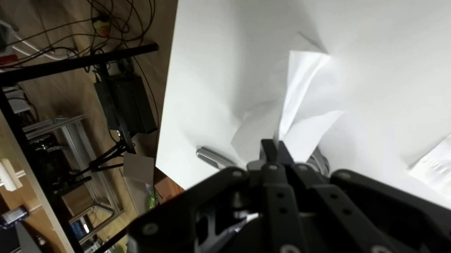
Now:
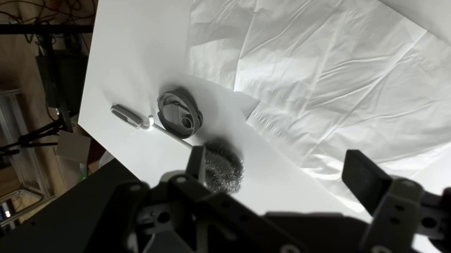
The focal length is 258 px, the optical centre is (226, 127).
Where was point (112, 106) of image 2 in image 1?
[198, 150]
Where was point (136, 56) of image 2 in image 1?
[225, 90]
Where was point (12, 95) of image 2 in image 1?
[78, 121]
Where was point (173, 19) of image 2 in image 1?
[281, 38]
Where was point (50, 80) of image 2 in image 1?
[109, 105]
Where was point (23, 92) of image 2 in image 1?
[86, 117]
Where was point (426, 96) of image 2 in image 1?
out of view
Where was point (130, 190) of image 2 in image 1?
on the gripper
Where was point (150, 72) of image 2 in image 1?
[246, 109]
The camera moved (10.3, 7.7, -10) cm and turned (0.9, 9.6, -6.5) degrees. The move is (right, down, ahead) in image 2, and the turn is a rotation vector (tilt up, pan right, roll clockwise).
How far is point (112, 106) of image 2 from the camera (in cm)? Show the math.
In image 1: (198, 150)
Lens distortion: small
With the camera's turn undone = (198, 150) rotated by (-0.9, -9.6, 6.5) degrees = (150, 149)
Parallax in y = 149 - 106 = 43 px
Pixels from centre = 149 - 127 = 22 px
Depth = (focal length · move down - pixels from centre · move ahead) / parallax = (258 · 7.7 - 22 · (-10)) / 43 = (1986.6 - (-220)) / 43 = 2206.6 / 43 = 51.3 cm
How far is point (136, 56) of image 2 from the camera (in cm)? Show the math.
In image 1: (225, 90)
Lens distortion: small
With the camera's turn undone = (225, 90) rotated by (-0.9, -9.6, 6.5) degrees = (186, 91)
Parallax in x = 186 - 136 = 50 px
Pixels from centre = 186 - 226 = -40 px
Depth = (focal length · move right - pixels from centre · move ahead) / parallax = (258 · 10.3 - (-40) · (-10)) / 50 = (2657.4 - 400) / 50 = 2257.4 / 50 = 45.1 cm
